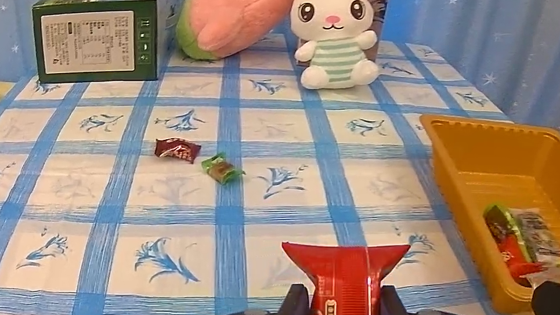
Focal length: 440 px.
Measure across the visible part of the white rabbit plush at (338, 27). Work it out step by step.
Actual size ~ 11.7 cm
Opposite edges: (293, 32), (370, 25)
Size in pixels = sqrt((370 - 293)**2 + (32 - 25)**2) = 77 px
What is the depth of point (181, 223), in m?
0.398
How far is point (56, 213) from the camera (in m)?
0.369
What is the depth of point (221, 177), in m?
0.448
